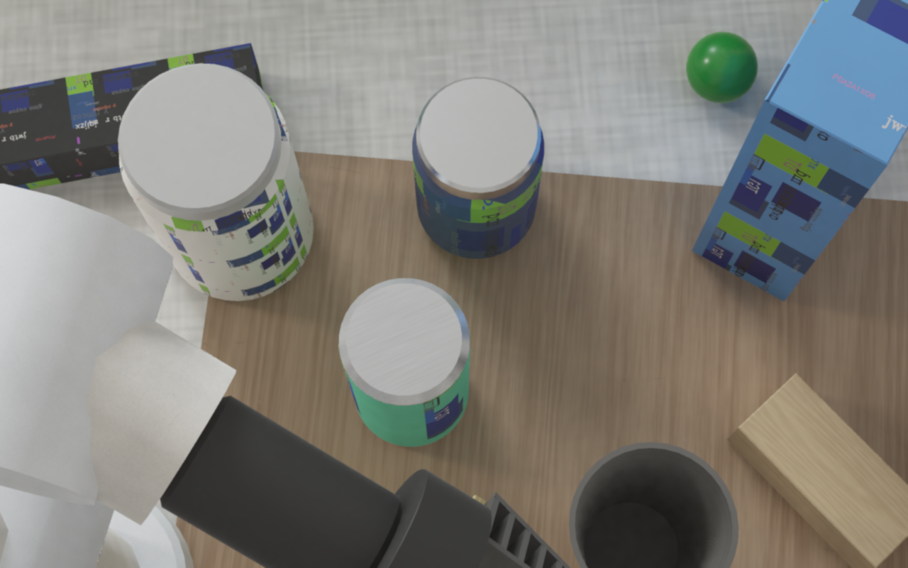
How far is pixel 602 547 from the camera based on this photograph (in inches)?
32.59

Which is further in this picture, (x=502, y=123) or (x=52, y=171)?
(x=52, y=171)

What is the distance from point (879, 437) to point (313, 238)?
0.35 metres

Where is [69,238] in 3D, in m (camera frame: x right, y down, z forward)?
(-0.131, -0.016, 0.507)

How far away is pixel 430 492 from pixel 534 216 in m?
0.36

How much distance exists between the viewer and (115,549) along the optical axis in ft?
2.44

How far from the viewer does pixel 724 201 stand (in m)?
0.79

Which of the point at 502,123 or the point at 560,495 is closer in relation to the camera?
the point at 502,123

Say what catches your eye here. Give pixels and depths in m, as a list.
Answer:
- ball (721, 67): 0.872 m
- can (406, 361): 0.738 m

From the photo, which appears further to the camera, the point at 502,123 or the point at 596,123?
the point at 596,123

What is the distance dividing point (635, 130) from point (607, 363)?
0.483 feet

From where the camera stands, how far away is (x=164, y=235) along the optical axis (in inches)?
30.50

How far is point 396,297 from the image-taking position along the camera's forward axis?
0.75 meters

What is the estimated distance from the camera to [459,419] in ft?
2.76

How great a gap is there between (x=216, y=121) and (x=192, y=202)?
0.146 ft

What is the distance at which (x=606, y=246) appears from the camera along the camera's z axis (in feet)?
2.90

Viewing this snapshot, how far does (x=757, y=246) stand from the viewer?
2.695 feet

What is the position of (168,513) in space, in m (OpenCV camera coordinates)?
(-0.162, 0.130, 0.839)
